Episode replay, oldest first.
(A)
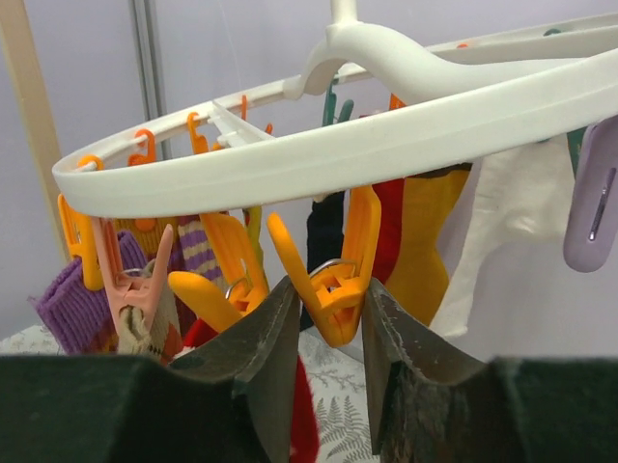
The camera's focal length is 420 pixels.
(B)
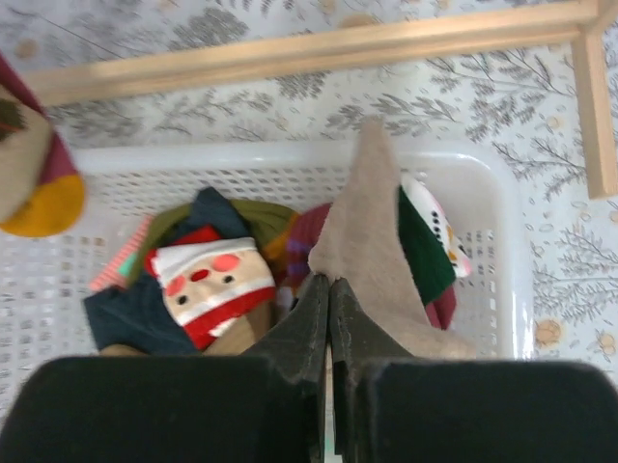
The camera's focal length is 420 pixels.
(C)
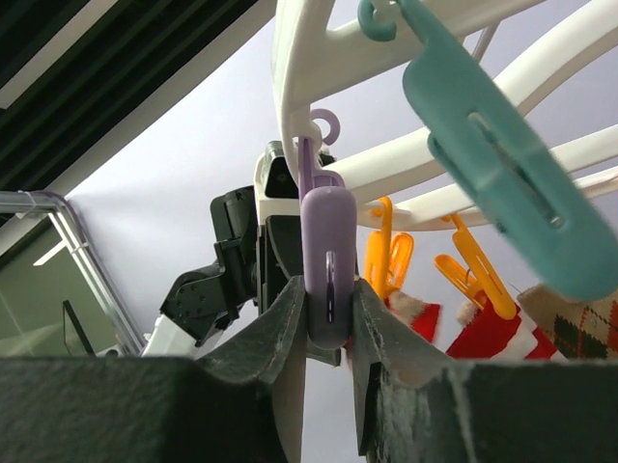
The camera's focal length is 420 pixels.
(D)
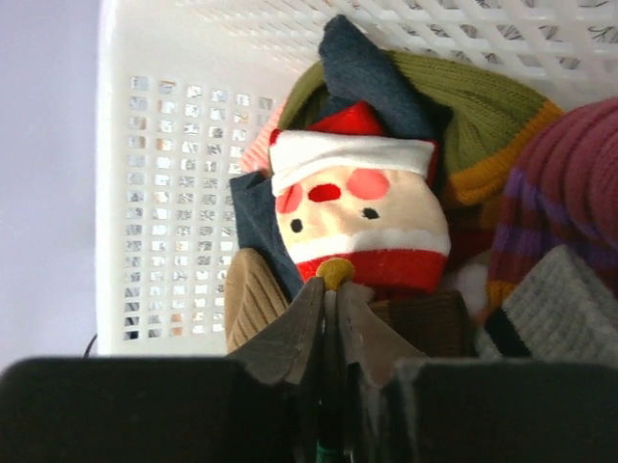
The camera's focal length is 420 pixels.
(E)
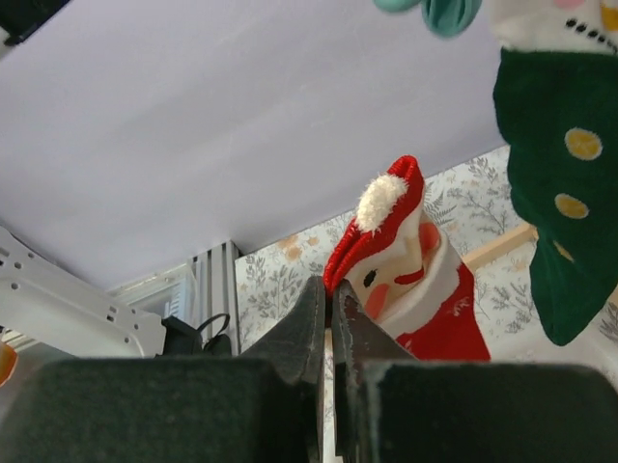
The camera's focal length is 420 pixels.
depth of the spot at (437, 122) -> Depth: 686 mm.
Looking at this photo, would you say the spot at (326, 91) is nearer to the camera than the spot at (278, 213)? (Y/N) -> Y
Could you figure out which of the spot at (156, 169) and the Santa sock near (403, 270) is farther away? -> The spot at (156, 169) lies farther out.
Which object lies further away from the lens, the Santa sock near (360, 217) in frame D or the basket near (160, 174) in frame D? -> Probably the basket.
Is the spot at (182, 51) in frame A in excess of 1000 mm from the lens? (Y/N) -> N
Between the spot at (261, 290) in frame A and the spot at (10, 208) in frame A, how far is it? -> 670 mm
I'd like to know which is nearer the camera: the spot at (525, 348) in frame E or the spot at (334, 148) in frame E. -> The spot at (525, 348) in frame E.
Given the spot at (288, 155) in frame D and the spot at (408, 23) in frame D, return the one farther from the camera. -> the spot at (288, 155) in frame D
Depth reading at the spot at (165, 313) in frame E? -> 713 mm from the camera.
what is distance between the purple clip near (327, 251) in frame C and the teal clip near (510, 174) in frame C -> The distance is about 54 mm.
